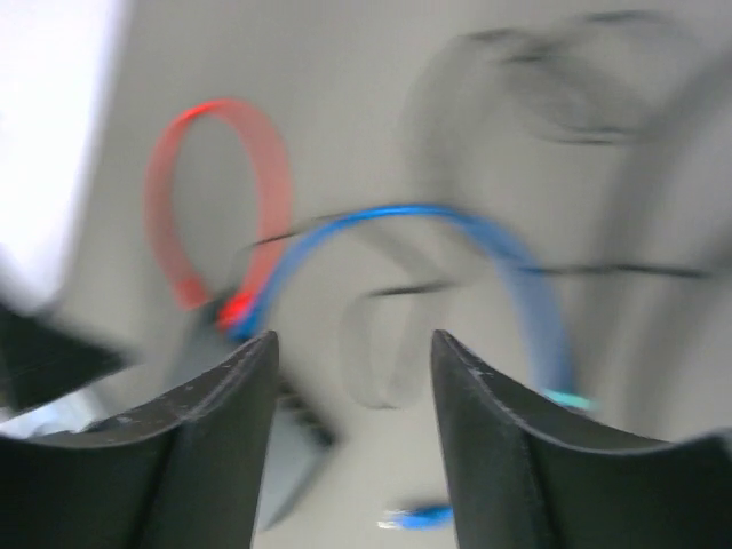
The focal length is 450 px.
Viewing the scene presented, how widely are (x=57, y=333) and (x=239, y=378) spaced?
0.855ft

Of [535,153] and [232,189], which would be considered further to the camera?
[232,189]

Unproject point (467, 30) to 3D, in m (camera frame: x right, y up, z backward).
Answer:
(0.057, 0.140, -0.251)

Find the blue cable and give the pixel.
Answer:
[414, 211]

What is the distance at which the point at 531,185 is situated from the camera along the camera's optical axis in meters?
0.238

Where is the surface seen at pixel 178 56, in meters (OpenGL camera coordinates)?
(-0.166, 0.197, -0.394)

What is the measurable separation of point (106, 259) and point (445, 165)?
1.322ft

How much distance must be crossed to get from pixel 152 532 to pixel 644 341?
0.224m

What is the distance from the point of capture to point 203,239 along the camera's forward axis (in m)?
0.394

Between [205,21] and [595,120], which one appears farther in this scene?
[205,21]

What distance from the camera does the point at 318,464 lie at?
1.081 feet

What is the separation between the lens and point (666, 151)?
204 millimetres

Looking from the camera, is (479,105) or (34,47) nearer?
(479,105)

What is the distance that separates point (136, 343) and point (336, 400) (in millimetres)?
263

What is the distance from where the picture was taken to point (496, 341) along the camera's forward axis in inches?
10.02

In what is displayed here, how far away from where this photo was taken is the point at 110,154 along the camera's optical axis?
0.470 meters

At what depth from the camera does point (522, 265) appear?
9.60 inches

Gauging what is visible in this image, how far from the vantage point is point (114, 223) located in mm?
474
